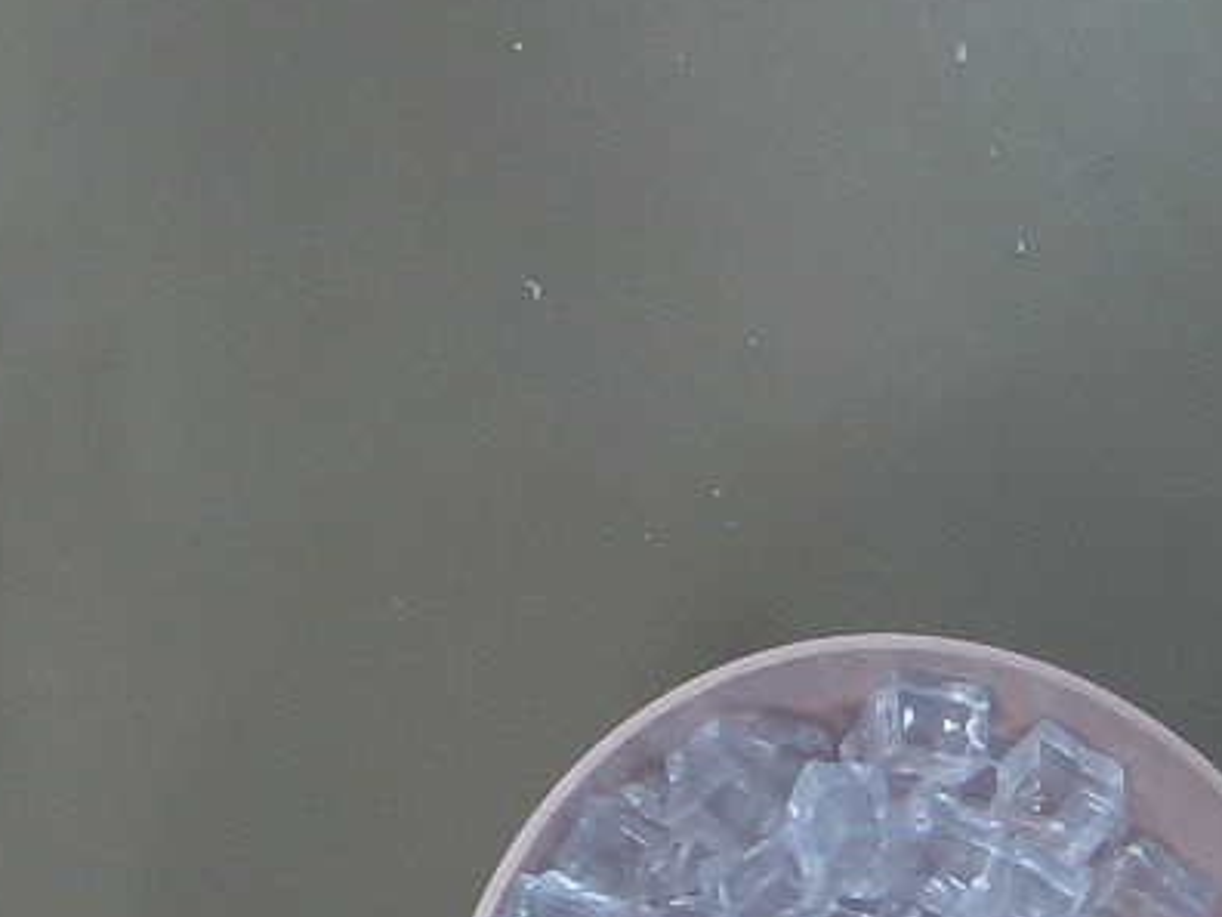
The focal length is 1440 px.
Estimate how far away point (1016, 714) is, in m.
0.332
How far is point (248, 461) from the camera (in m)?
0.424
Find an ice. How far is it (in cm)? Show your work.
Pixel: (1059, 801)
Edges: (1005, 760), (1120, 833)
Size in the image = √((1120 − 1005)² + (833 − 760)²) = 136 px
Real size ≈ 3.1 cm
Depth = focal length × real size ÷ size in the image = 1440 × 3.1 ÷ 136 = 32.8 cm
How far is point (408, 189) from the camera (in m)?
0.452
